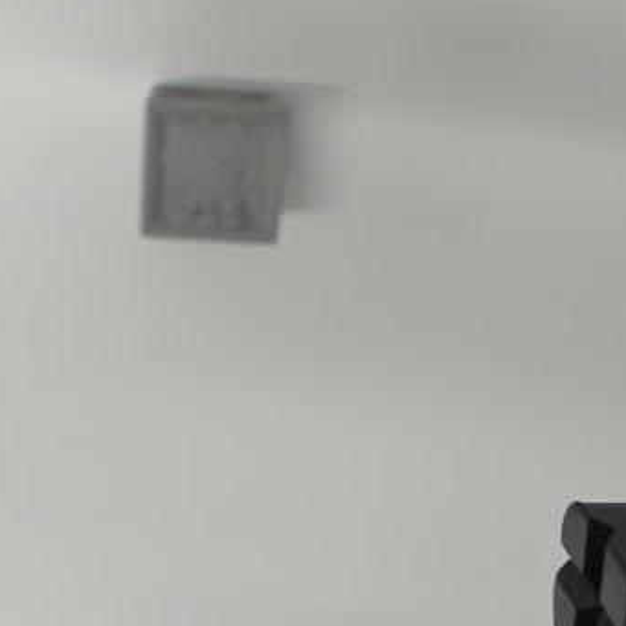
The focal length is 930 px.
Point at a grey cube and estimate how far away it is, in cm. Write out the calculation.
Position in the image: (215, 136)
Edge pixels: (146, 159), (283, 167)
Span in the image = √((283 − 146)² + (167 − 159)²) = 137 px
Real span ≈ 5.3 cm
Depth = focal length × real span ÷ span in the image = 930 × 5.3 ÷ 137 = 36.0 cm
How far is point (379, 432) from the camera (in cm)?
44.3
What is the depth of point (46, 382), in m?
0.438
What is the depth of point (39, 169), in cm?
41.0
